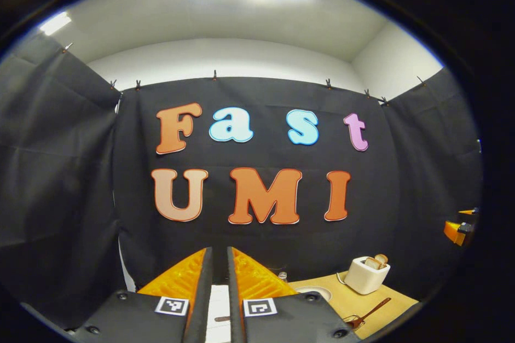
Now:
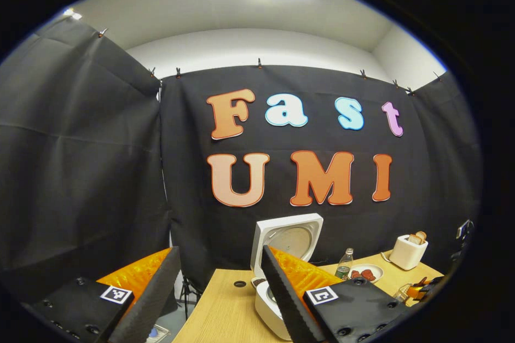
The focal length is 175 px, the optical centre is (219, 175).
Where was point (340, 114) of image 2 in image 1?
[290, 128]
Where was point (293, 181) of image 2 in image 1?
[232, 199]
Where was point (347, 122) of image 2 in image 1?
[298, 137]
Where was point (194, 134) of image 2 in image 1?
[143, 148]
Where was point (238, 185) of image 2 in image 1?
[178, 200]
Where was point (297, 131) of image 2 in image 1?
[241, 147]
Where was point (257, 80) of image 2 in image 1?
[208, 93]
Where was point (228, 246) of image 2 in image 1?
[172, 256]
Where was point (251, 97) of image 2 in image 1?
[198, 111]
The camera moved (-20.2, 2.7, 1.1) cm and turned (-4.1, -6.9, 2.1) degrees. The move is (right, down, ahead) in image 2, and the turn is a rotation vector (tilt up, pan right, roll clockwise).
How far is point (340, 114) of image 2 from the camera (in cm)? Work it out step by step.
Match in image 1: (290, 128)
Lens distortion: too large to triangulate
Depth: about 73.2 cm
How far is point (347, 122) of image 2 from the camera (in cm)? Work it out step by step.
Match in image 1: (298, 137)
Lens distortion: too large to triangulate
Depth: about 71.7 cm
